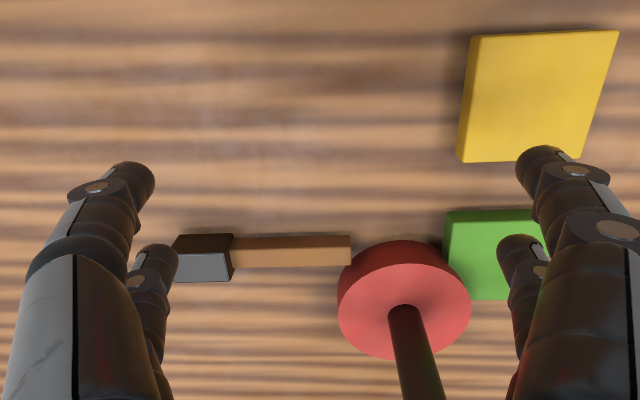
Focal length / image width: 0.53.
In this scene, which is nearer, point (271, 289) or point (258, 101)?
point (258, 101)

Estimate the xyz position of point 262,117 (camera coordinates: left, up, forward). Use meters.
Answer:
(0.039, 0.055, 0.232)

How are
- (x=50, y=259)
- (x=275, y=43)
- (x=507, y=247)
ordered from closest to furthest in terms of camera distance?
(x=50, y=259)
(x=507, y=247)
(x=275, y=43)

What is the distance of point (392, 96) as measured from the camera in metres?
0.224

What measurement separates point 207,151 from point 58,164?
112mm

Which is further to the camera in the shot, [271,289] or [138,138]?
[271,289]

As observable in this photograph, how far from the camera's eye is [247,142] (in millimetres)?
241

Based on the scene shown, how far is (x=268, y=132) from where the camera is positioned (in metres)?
0.237

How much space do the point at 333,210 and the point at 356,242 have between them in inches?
1.37

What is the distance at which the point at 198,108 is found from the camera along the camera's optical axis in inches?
9.08

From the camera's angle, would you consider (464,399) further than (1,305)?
Yes

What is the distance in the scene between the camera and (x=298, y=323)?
1.053ft

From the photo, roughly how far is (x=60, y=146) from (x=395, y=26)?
242 mm

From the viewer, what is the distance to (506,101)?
0.677 feet

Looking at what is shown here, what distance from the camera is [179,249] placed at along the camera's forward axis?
0.258 meters

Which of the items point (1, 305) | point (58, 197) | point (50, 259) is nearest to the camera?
point (50, 259)

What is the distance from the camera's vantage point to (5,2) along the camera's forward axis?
204 millimetres

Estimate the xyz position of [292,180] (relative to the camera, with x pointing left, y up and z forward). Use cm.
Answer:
(2.0, 1.4, 25.4)

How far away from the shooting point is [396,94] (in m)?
0.223

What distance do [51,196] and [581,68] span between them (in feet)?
1.207

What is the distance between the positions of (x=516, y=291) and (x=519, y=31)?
0.167 m

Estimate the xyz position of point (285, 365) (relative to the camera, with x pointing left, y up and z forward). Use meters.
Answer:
(0.035, -0.167, 0.349)

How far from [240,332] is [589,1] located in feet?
1.168
